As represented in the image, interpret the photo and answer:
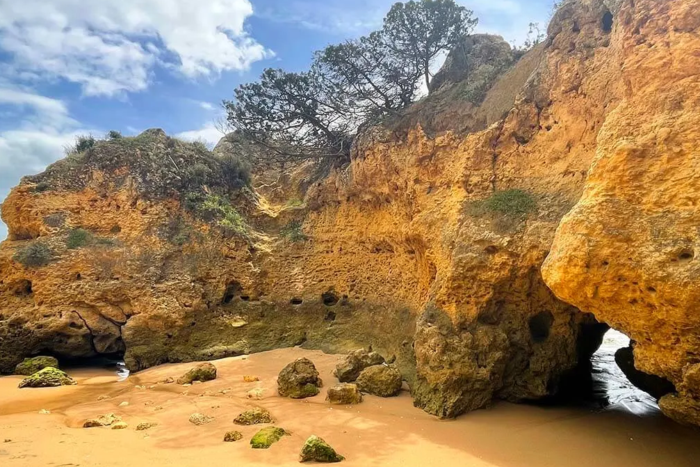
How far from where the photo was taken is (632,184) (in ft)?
16.1

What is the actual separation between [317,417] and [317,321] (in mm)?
5538

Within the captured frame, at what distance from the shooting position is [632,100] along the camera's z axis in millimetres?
5337

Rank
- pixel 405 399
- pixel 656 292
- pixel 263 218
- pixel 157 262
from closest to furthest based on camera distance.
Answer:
pixel 656 292
pixel 405 399
pixel 157 262
pixel 263 218

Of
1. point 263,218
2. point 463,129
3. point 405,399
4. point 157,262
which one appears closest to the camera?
point 405,399

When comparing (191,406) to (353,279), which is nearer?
(191,406)

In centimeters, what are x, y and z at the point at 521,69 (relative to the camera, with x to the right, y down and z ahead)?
(356, -341, 921)

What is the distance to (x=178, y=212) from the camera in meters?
12.6

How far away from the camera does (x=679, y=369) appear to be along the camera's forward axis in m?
4.88

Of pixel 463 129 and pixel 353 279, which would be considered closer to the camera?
pixel 463 129

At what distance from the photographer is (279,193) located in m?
16.6

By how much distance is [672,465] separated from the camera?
511 centimetres

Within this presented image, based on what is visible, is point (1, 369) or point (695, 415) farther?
point (1, 369)

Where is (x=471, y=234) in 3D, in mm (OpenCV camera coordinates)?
(2106, 25, 7592)

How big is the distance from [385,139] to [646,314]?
24.4ft

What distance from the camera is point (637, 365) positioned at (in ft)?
17.5

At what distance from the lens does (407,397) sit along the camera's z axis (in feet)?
24.8

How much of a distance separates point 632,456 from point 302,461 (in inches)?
156

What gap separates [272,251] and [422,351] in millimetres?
6830

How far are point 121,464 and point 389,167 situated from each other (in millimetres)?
8439

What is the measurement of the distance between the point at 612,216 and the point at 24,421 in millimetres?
8448

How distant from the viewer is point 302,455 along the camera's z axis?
4844 millimetres

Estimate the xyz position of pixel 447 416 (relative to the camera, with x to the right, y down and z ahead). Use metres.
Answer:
(1.47, 2.76, 6.55)
